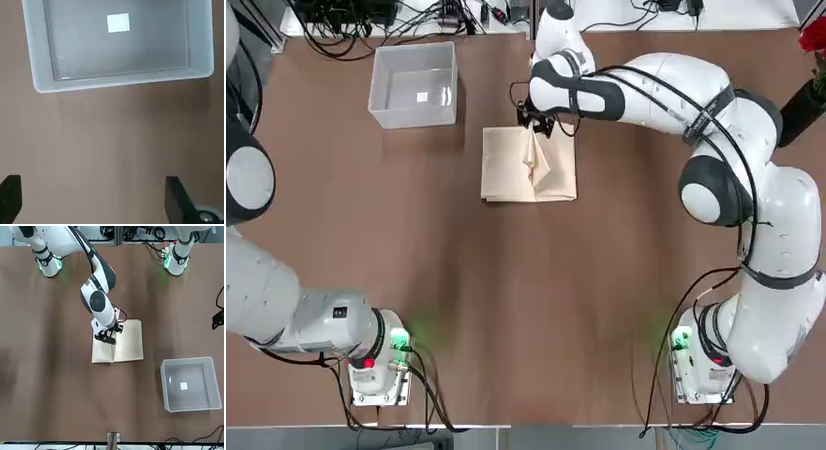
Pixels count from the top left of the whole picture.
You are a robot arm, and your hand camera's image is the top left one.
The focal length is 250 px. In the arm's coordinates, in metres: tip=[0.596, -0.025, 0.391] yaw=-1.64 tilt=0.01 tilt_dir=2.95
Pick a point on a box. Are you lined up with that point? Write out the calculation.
Box: pixel (119, 81)
Where the gripper would land: (107, 99)
Gap right in the image ≈ 0.025 m
Gap up in the image ≈ 0.044 m
Image right, in the arm's axes = (cos(yaw), sin(yaw)) = (cos(-1.64), sin(-1.64)) = (-0.069, -0.998)
Image up, in the arm's axes = (-sin(yaw), cos(yaw)) = (0.998, -0.069)
Move = gap right × image right + gap up × image up = 0.025 × (-0.069, -0.998) + 0.044 × (0.998, -0.069) = (0.042, -0.028) m
Target = tip + move = (0.596, -0.025) + (0.042, -0.028) = (0.638, -0.053) m
Length of the move = √(0.042² + (-0.028)²) = 0.050 m
Lined up (within 0.02 m)? 0.050 ≥ 0.02, so no
